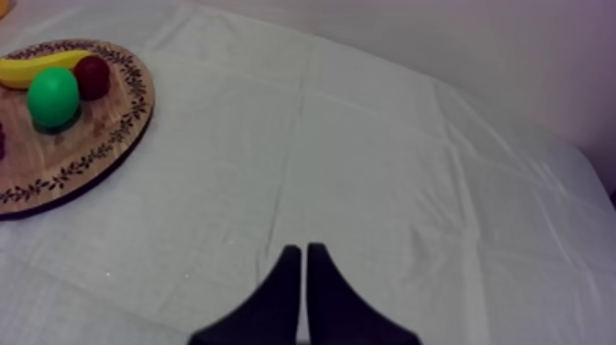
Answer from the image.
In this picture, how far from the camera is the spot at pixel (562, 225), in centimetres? 43.4
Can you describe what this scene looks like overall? A surface covered with a creased, pale cloth fills most of the view, and a round wooden board holding colourful, fruit-like items sits at the upper left. Two dark gripper fingers reach in from the bottom, and the background has a pinkish-purple tint.
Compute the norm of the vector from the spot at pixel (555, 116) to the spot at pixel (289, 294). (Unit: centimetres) 77.1
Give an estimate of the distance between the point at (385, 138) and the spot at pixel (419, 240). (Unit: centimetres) 15.5
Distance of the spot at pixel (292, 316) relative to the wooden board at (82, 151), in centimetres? 32.4
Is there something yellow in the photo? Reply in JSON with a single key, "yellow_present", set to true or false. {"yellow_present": true}
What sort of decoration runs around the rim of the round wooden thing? It has a dark, leafy vine pattern around its rim.
